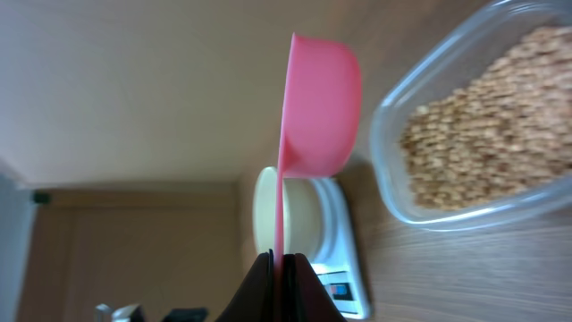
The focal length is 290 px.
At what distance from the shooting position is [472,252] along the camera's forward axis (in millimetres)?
248

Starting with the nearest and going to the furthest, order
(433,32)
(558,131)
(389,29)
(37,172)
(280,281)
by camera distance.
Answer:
1. (280,281)
2. (558,131)
3. (433,32)
4. (389,29)
5. (37,172)

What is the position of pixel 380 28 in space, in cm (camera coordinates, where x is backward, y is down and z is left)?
(-37.1, -17.1, -12.5)

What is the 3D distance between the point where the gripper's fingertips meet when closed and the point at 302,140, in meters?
0.052

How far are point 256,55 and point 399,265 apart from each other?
46.1cm

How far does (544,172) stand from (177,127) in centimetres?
79.5

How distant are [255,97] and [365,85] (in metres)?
0.373

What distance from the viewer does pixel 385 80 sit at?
14.16 inches

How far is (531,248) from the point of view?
0.206 meters

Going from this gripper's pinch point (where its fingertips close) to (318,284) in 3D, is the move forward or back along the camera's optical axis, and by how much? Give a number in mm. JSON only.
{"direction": "back", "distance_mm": 25}

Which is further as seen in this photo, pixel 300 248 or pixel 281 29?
pixel 281 29

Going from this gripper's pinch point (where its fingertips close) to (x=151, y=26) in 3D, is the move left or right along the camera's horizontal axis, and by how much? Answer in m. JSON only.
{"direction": "left", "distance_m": 0.229}

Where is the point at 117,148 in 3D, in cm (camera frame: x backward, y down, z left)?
(-89.1, -3.6, 51.2)

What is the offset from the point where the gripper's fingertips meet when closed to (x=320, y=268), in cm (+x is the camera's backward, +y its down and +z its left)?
(-36.6, 13.8, -6.0)

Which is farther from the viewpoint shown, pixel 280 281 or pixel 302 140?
pixel 302 140

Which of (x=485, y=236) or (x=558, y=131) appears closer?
(x=558, y=131)

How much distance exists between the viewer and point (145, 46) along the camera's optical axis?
0.540 metres

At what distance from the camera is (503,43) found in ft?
0.607

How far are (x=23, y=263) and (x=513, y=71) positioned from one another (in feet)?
4.551

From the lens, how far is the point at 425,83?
0.735 feet

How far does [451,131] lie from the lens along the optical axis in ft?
0.741

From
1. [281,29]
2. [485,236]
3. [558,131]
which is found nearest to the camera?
[558,131]

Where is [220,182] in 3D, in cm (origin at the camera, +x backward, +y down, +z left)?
(-126.3, 9.7, 27.3)

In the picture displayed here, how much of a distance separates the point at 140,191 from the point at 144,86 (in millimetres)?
663

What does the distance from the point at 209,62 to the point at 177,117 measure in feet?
0.772

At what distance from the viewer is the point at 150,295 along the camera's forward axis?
3.444 feet

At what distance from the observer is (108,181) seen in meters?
1.117
